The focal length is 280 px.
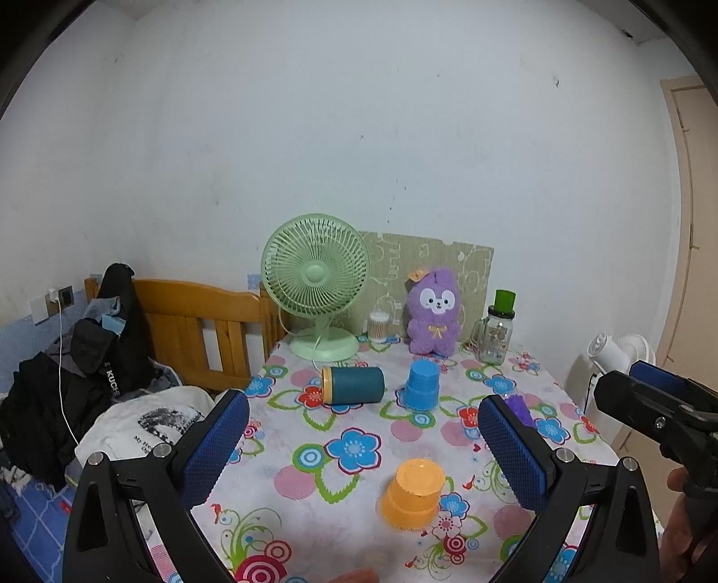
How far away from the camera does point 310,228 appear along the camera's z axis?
50.4cm

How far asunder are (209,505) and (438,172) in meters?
0.829

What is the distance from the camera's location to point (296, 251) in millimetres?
511

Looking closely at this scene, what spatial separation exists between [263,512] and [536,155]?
1014 millimetres

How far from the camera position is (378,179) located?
0.656 meters

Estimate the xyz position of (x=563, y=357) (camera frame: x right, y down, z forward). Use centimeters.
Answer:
(73.4, 16.3, 79.9)

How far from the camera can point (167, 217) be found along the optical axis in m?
0.687

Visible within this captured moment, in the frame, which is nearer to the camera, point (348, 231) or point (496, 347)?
point (348, 231)

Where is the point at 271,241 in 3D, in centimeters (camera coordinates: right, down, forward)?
(-17.6, -14.0, 51.0)

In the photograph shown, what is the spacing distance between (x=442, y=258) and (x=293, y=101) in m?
0.613

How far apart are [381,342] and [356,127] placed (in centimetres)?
58.9

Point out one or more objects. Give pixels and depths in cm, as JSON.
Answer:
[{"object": "orange cup", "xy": [414, 493], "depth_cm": 22.7}, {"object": "floral table", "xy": [287, 449], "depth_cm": 36.7}, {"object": "blue cup", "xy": [422, 386], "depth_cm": 45.6}, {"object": "teal tumbler", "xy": [355, 385], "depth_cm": 47.3}]

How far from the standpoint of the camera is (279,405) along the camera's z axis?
1.527ft

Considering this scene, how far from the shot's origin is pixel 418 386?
0.459 metres

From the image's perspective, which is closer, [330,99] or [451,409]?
[451,409]

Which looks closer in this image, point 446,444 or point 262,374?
point 446,444

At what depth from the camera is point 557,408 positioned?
461 mm

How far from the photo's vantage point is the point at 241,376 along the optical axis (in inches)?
32.59
